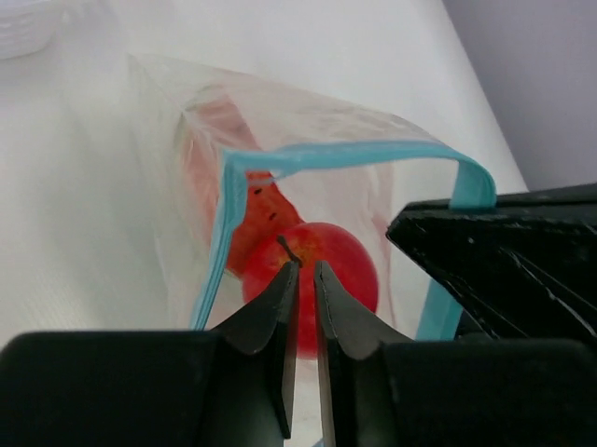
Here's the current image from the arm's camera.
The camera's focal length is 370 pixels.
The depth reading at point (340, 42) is 0.381 m.
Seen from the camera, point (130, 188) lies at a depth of 0.259 m.
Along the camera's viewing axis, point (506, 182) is 0.486 m out.
